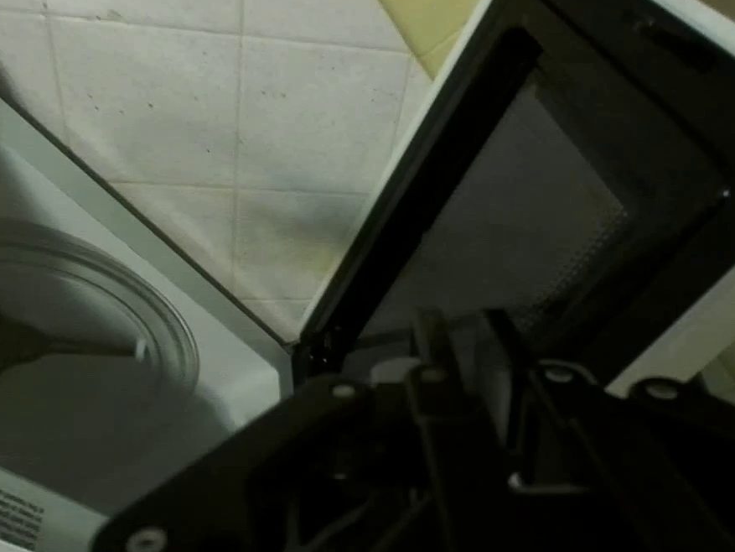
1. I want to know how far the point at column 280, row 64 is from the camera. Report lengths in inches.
15.4
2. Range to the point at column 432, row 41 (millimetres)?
394
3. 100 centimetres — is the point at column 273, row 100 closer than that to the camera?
Yes.
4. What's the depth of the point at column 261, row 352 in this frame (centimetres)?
48.9
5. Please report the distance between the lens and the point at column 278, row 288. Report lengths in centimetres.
51.4
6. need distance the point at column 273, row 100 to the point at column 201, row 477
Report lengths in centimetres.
34.6
